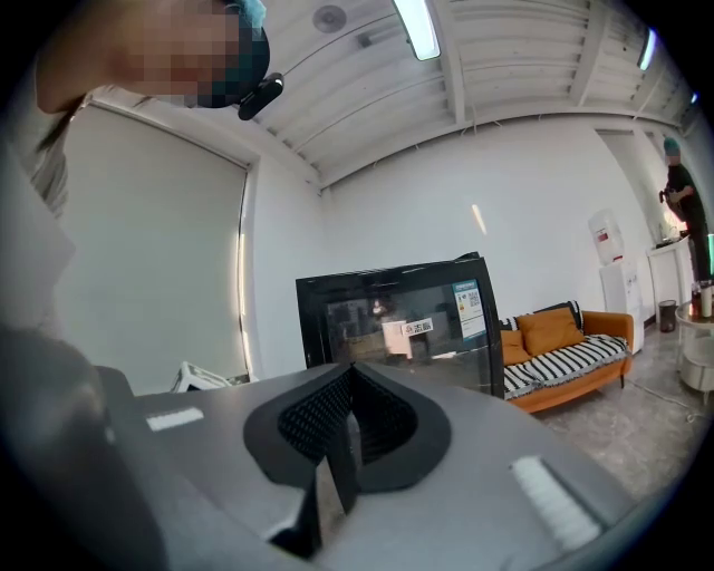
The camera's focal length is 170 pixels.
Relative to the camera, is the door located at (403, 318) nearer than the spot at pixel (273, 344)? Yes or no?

yes

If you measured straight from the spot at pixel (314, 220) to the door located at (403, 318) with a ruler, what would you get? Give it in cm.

about 186.1 cm

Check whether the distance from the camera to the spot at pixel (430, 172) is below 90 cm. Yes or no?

no

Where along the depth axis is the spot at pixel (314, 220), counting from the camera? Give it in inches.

about 74.2 in

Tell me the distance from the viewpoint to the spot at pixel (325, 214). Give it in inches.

about 83.4 in

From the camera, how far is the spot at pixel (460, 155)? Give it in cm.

about 137.3 cm

